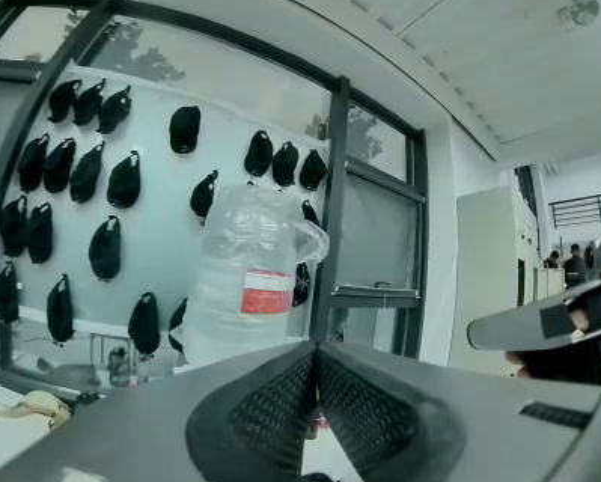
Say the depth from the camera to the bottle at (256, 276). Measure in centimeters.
49.9 centimeters

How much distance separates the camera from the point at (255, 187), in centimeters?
53.8 centimeters

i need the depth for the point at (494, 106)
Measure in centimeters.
156.7 centimeters

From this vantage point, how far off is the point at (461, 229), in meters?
1.426 meters

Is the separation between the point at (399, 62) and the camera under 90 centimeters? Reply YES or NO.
NO

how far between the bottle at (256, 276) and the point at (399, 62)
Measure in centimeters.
178.4 centimeters

